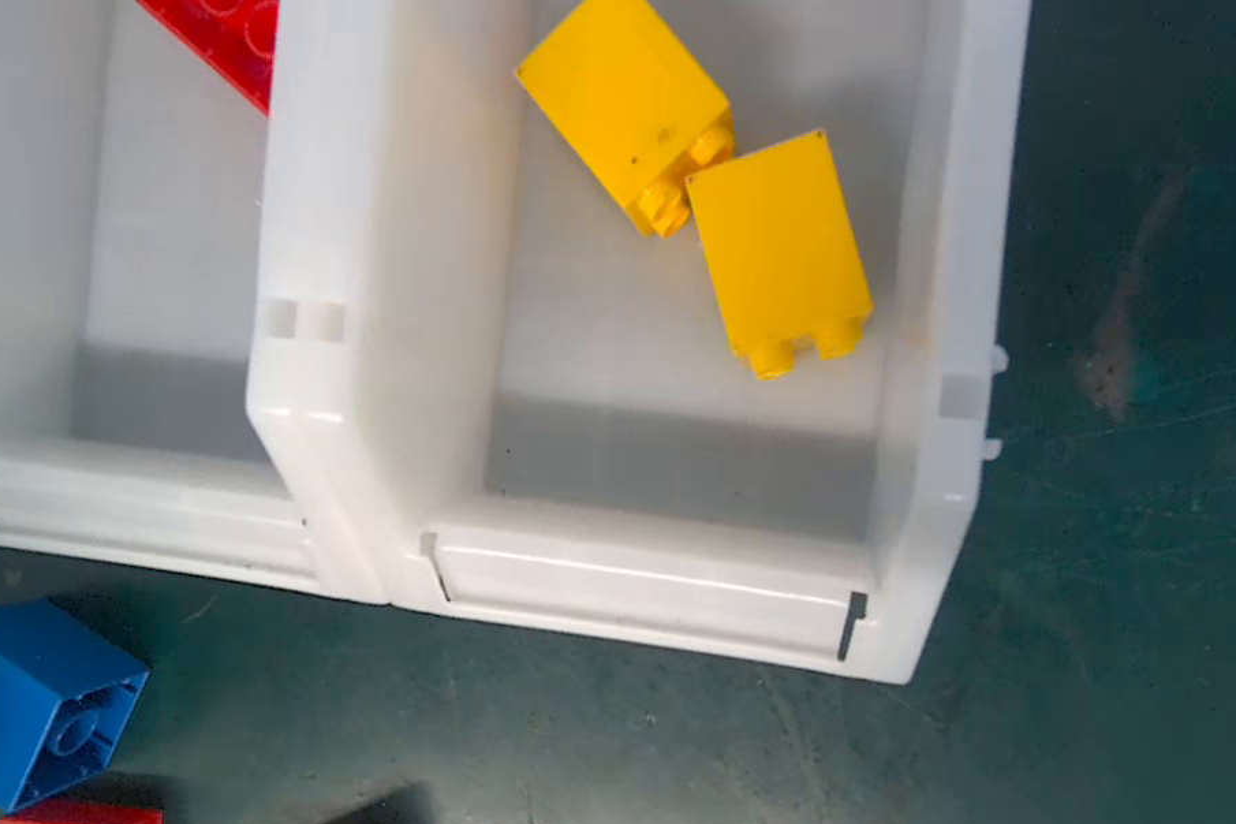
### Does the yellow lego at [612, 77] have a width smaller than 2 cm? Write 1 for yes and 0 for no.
0

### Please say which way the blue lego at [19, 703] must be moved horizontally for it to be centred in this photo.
right

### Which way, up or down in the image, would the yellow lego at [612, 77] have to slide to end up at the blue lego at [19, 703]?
down

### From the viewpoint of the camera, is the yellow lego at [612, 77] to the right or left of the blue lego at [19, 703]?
right

